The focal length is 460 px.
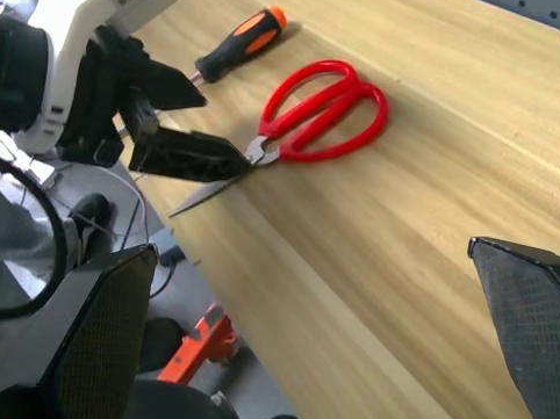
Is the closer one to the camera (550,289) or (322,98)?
(550,289)

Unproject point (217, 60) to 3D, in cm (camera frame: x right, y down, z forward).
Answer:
(-5.1, -12.2, 37.7)

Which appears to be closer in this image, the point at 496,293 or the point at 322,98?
the point at 496,293

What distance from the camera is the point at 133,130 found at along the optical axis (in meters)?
0.234

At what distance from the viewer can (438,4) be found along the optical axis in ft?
1.181

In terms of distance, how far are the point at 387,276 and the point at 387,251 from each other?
0.015 m

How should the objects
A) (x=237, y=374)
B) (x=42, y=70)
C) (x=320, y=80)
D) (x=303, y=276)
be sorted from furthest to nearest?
(x=237, y=374)
(x=320, y=80)
(x=303, y=276)
(x=42, y=70)

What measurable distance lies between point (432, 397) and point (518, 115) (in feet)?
0.578

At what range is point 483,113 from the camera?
28.7cm

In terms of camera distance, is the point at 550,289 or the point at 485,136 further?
the point at 485,136

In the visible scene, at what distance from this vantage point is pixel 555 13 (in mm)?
313

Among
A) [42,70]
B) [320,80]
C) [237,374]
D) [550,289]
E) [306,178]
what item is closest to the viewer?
[550,289]

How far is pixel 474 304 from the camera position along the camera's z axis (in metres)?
0.224

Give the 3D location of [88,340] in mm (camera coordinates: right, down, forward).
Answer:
(-29, 20, 69)

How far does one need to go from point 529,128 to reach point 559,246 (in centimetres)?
8.0

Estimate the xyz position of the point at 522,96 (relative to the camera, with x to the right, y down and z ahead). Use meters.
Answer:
(0.150, -0.070, 0.286)

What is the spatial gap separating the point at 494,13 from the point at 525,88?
8.3cm

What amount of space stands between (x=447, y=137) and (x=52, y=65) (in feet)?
0.723

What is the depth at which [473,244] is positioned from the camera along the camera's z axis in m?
0.108

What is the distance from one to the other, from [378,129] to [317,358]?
5.92 inches

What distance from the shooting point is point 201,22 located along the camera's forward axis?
44.7cm

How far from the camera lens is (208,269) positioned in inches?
11.00

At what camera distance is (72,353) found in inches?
2.54
